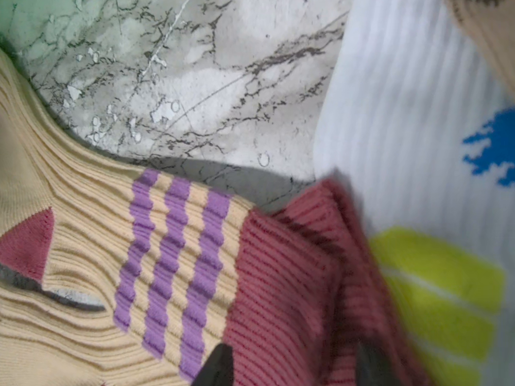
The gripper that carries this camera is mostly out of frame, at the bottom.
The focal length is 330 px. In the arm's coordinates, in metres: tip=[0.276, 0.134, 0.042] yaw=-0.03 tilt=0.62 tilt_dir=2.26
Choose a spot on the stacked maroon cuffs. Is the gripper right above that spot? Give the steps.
Stacked maroon cuffs: at (283, 315)
Spot straight below the gripper: (312, 344)
Error right in the image ≈ -0.012 m
Error up in the image ≈ 0.007 m
Image right, in the arm's axes = (cos(yaw), sin(yaw)) = (cos(-0.03), sin(-0.03)) = (1.000, -0.030)
Image up, in the arm's axes = (-sin(yaw), cos(yaw)) = (0.030, 1.000)
Move = error right × image right + error up × image up = -0.012 × (1.000, -0.030) + 0.007 × (0.030, 1.000) = (-0.012, 0.007) m
New position = tip + move = (0.276, 0.134) + (-0.012, 0.007) = (0.264, 0.141) m
Distance to move = √((-0.012)² + 0.007²) = 0.014 m
Lined up (within 0.02 m)? 0.014 < 0.02, so yes
